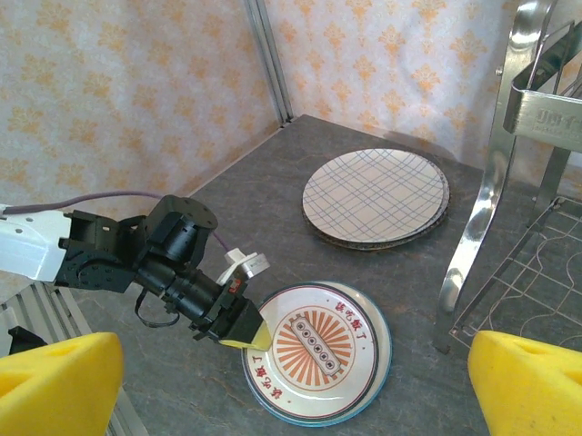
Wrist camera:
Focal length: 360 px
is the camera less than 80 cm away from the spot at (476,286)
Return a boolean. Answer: true
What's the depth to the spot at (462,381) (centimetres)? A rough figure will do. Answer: 43 cm
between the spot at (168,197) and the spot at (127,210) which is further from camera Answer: the spot at (127,210)
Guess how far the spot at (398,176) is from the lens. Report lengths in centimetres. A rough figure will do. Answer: 68 cm
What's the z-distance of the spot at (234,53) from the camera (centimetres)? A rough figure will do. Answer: 85 cm
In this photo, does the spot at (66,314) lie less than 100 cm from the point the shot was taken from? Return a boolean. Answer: true
